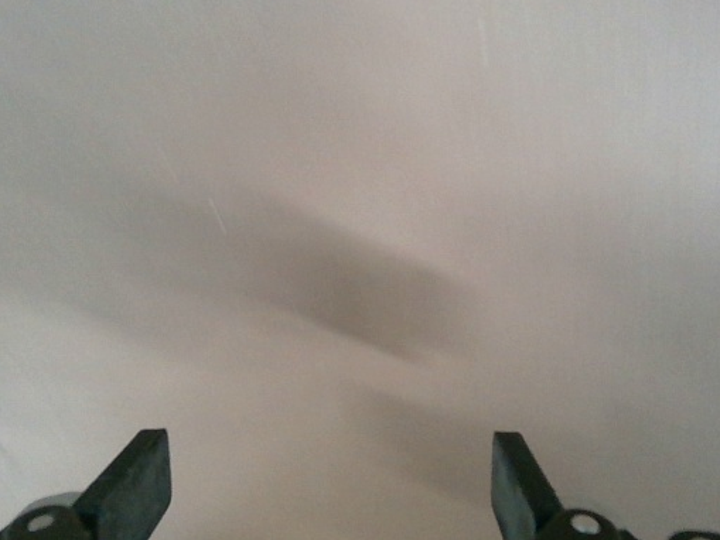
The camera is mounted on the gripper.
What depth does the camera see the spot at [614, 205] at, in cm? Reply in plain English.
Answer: That's 18.1 cm.
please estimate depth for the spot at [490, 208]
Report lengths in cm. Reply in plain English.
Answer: Approximately 18.7 cm.
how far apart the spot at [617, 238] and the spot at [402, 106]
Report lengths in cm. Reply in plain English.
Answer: approx 8.6 cm
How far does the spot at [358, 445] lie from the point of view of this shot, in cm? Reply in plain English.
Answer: 23.4 cm from the camera.
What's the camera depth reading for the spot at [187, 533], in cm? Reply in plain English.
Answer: Around 26.8 cm.
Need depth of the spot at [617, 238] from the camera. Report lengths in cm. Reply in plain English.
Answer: 18.5 cm or so.
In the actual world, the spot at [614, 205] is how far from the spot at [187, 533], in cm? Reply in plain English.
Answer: About 24.1 cm, straight-line.
